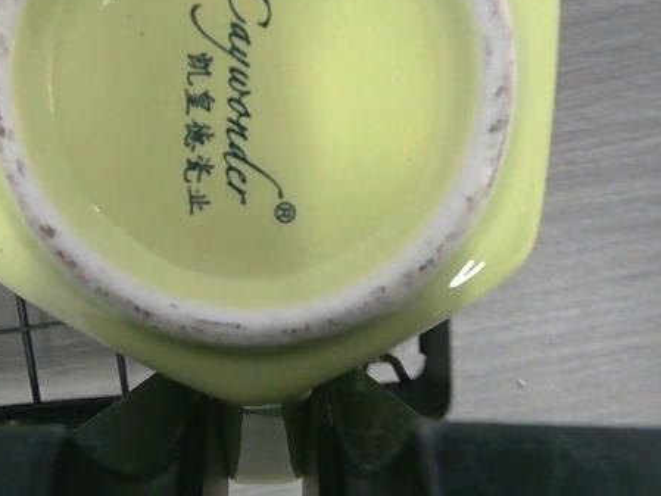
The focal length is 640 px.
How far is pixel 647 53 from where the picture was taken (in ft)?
0.890

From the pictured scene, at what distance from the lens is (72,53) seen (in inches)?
3.00

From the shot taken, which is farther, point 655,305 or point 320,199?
point 655,305

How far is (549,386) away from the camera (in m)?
0.285

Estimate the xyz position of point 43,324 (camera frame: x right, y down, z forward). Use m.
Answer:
(-0.125, 0.033, 0.265)

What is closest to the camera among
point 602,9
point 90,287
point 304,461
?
point 90,287

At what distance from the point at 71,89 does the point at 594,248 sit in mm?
249

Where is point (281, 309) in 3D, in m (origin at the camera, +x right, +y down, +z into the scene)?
(-0.006, 0.008, 0.078)

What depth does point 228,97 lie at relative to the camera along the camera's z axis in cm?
8.0

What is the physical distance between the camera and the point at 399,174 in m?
0.081

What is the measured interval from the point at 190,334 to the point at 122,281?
1.0 cm

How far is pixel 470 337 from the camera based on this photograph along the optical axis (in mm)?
281

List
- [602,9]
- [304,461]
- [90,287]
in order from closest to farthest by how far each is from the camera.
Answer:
1. [90,287]
2. [304,461]
3. [602,9]

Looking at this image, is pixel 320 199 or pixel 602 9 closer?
pixel 320 199

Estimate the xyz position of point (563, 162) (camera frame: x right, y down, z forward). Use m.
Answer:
(0.096, -0.036, 0.275)

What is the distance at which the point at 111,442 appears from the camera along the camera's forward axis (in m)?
0.075

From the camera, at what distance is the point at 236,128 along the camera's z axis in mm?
80

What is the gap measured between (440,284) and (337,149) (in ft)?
0.074

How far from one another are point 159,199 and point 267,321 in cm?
2.0

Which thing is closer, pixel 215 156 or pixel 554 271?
pixel 215 156

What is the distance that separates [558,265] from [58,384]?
225mm

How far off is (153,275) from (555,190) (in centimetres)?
23.2

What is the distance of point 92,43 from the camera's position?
7.7 cm
